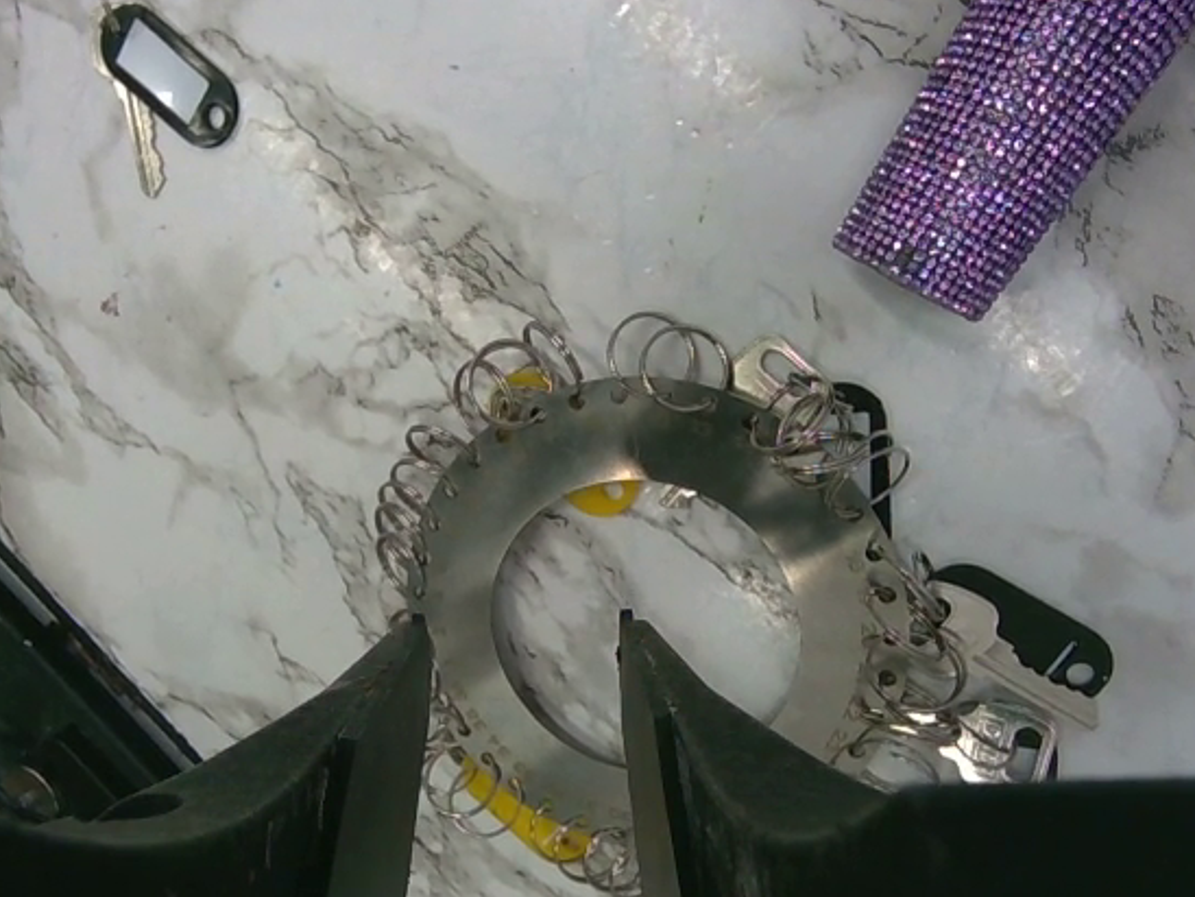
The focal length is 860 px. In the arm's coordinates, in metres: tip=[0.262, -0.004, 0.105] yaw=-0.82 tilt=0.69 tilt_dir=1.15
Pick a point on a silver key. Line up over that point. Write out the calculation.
Silver key: pixel (971, 620)
Going straight down, the gripper lands at: (640, 518)
Gap right in the image ~ 0.086 m
Gap up in the image ~ -0.020 m
Image right, in the arm's axes = (cos(yaw), sin(yaw)) = (cos(-0.82), sin(-0.82)) = (0.682, -0.731)
Image up, in the arm's axes = (-sin(yaw), cos(yaw)) = (0.731, 0.682)
Move = gap right * image right + gap up * image up = 0.086 * (0.682, -0.731) + (-0.020) * (0.731, 0.682) = (0.044, -0.077) m
New position = tip + move = (0.262, -0.004) + (0.044, -0.077) = (0.306, -0.081) m
Length of the move = sqrt(0.044**2 + (-0.077)**2) = 0.089 m
Lined up to begin with (within 0.02 m)? 0.089 >= 0.02, so no
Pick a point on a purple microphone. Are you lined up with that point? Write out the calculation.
Purple microphone: pixel (1039, 79)
Going straight down, the gripper lands at: (640, 518)
Gap right in the image ~ 0.081 m
Gap up in the image ~ 0.095 m
Image right, in the arm's axes = (cos(yaw), sin(yaw)) = (cos(-0.82), sin(-0.82)) = (0.682, -0.731)
Image up, in the arm's axes = (-sin(yaw), cos(yaw)) = (0.731, 0.682)
Move = gap right * image right + gap up * image up = 0.081 * (0.682, -0.731) + 0.095 * (0.731, 0.682) = (0.125, 0.006) m
New position = tip + move = (0.262, -0.004) + (0.125, 0.006) = (0.387, 0.002) m
Length of the move = sqrt(0.125**2 + 0.006**2) = 0.125 m
Lined up (within 0.02 m)? 0.125 >= 0.02, so no
